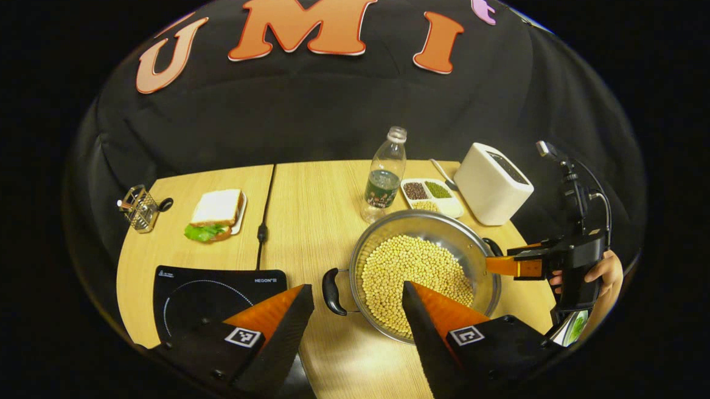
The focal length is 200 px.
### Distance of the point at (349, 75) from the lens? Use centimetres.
Depth: 35.5cm.

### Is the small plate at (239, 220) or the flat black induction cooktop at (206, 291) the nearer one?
the flat black induction cooktop

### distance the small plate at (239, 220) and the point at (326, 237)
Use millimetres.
Around 190mm.

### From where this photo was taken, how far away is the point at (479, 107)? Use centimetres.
The camera is 46.4cm from the point at (479, 107).

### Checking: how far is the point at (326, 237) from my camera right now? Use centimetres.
Its depth is about 37.5cm.

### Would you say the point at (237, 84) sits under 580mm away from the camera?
Yes.

